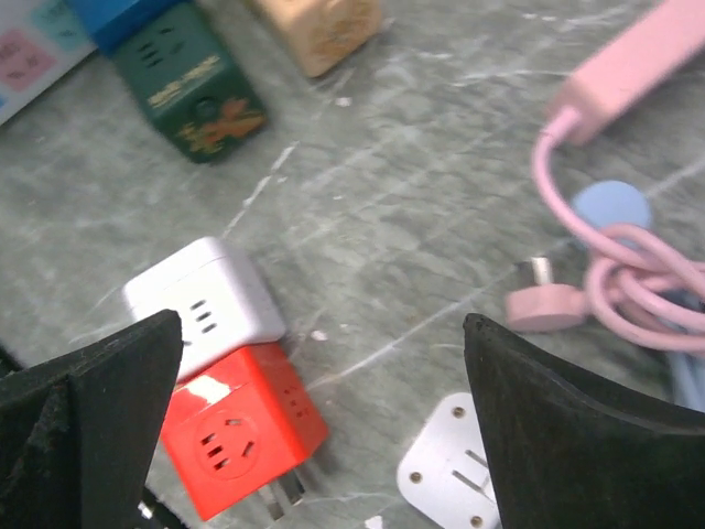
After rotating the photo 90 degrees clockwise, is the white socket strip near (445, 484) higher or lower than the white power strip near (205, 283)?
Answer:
Lower.
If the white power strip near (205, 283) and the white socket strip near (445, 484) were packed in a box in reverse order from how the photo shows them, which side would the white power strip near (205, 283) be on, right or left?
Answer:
Right.
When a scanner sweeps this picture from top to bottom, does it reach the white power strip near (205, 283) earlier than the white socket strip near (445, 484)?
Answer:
Yes.
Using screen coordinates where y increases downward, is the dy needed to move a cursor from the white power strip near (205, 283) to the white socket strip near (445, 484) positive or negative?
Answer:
Positive.
